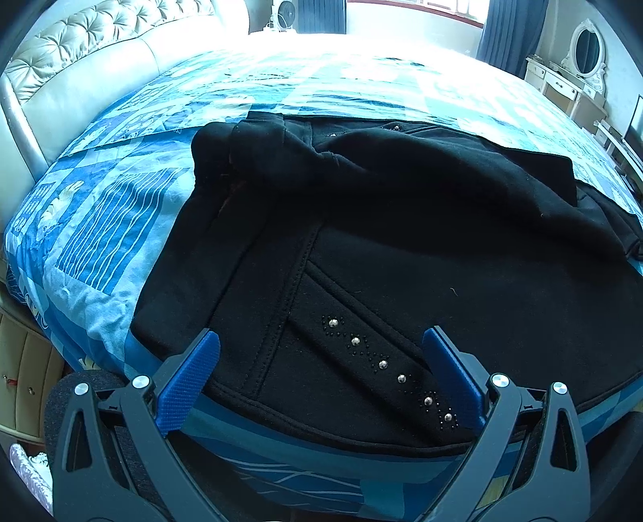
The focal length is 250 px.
### In this photo, does point <361, 466> lie less than 6 centimetres from the point the shot was taken from?
no

### I want to know how far point <434, 158> is from the camera. [cm] Use a full sentence.
The range from the camera to point <434, 158> is 15.4 centimetres.

### What's the distance between the blue patterned bed cover at <117, 225> and point <130, 184> (cm)? Use a full sentence.
Measured point to point, the blue patterned bed cover at <117, 225> and point <130, 184> are 6.8 centimetres apart.

### What is the distance between the camera and point <224, 88> (cm)? Use a full sentence.
Point <224, 88> lies at roughly 39.3 centimetres from the camera.

### How far does the blue patterned bed cover at <117, 225> lie from the point of view of this shot (cm)? Use a full sentence.
In camera coordinates, the blue patterned bed cover at <117, 225> has a depth of 18.7 centimetres.

